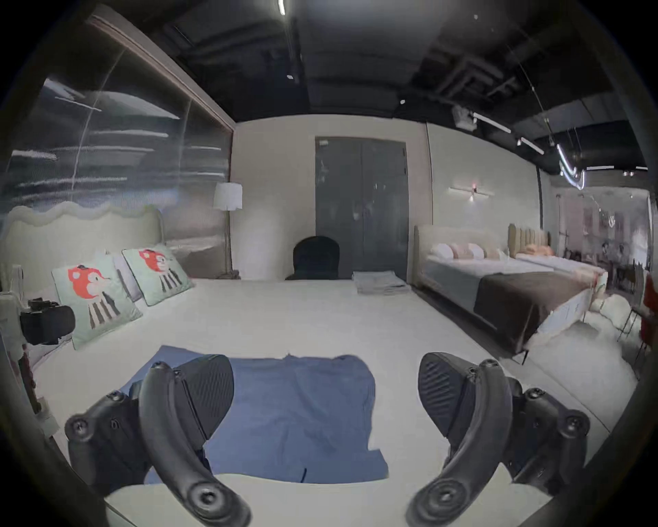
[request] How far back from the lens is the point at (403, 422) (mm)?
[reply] approx. 279 mm
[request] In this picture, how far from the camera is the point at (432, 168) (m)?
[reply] approx. 2.657 m
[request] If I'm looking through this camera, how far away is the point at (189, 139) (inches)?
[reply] approx. 60.9 in
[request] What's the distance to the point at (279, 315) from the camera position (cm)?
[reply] approx. 78.1 cm
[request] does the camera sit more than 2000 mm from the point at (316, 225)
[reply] yes
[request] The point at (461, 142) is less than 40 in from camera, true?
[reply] no
